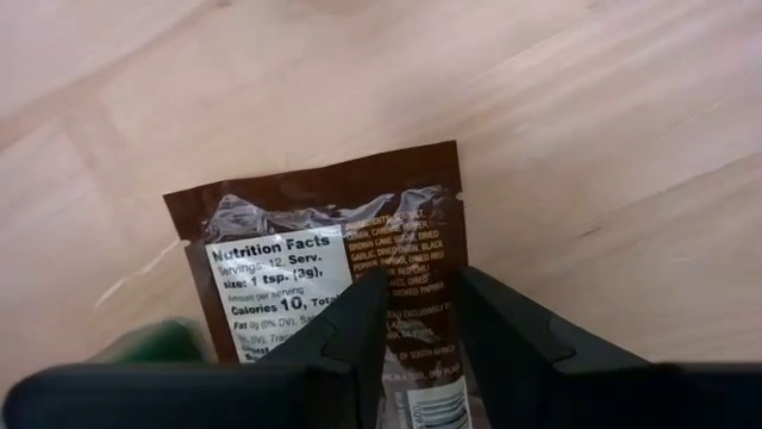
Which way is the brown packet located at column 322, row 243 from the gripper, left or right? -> Left.
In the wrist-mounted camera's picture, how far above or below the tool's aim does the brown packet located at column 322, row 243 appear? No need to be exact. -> Up by 14 mm.
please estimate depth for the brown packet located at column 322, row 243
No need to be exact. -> 103 mm.
